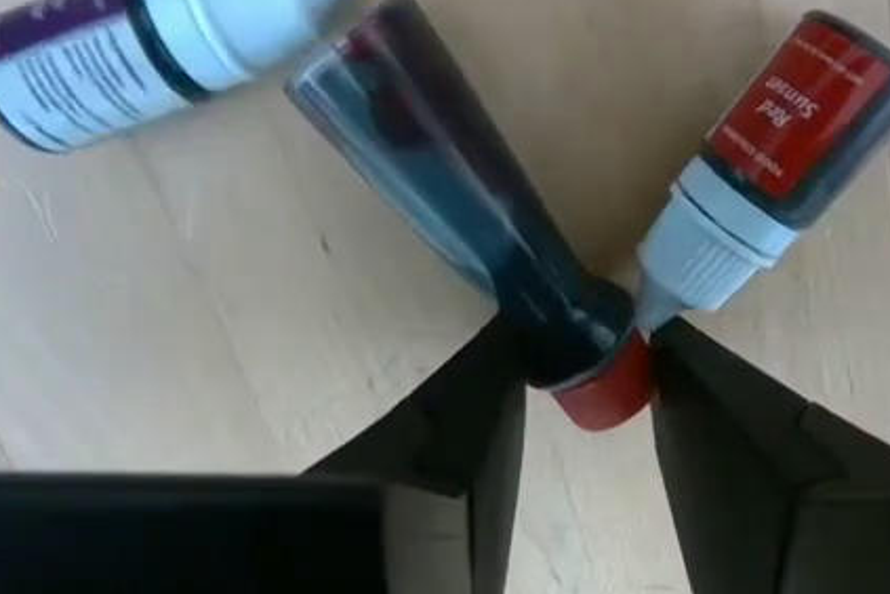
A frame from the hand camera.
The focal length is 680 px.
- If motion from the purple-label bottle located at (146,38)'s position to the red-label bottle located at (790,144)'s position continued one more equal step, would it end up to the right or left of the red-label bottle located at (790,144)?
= right
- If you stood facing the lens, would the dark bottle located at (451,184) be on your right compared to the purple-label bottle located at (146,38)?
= no
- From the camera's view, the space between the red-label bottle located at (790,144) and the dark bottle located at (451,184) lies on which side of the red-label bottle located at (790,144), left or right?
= left
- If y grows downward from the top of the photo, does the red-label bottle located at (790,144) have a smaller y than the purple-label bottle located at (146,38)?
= no
